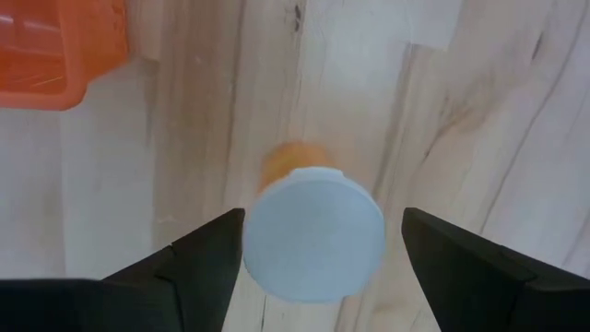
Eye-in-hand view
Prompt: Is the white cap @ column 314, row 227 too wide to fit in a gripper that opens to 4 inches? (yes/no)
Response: no

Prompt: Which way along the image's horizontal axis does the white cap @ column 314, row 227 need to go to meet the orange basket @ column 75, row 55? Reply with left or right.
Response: left

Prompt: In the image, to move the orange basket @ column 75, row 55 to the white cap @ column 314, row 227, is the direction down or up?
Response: down

